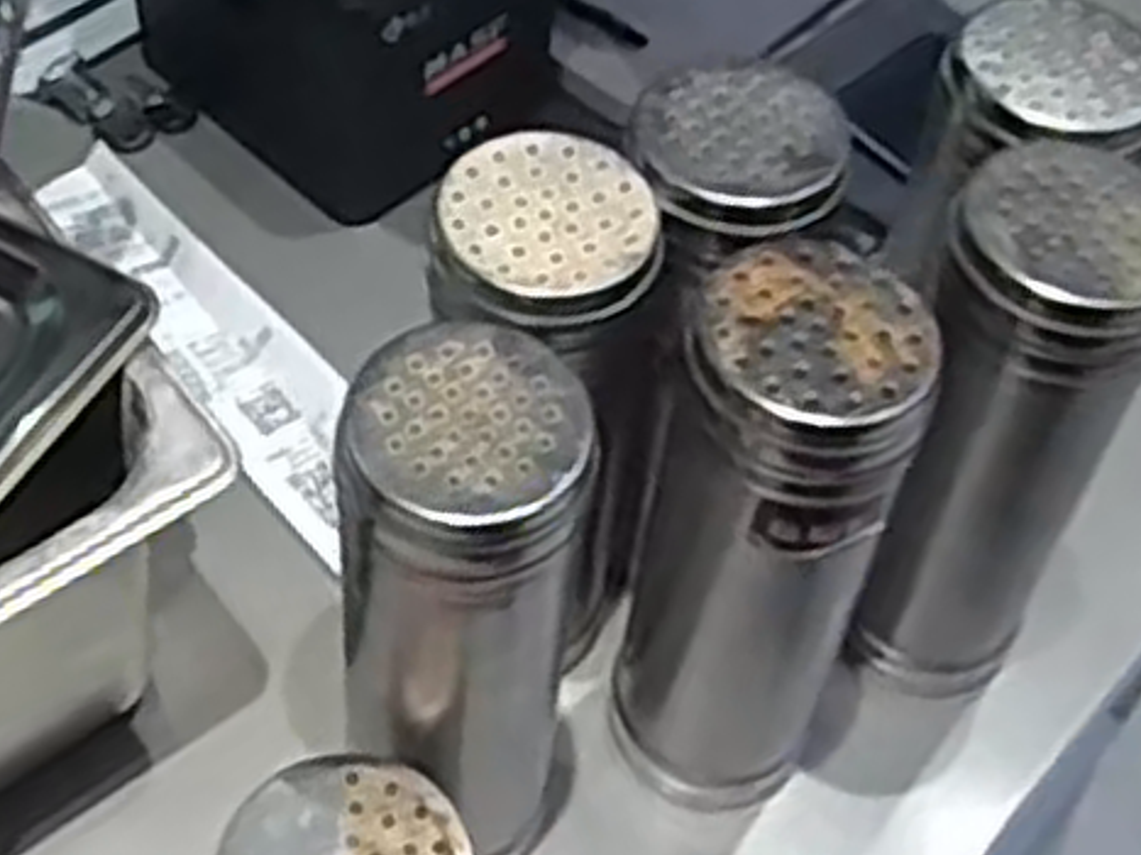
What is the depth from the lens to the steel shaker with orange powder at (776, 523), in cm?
50.2
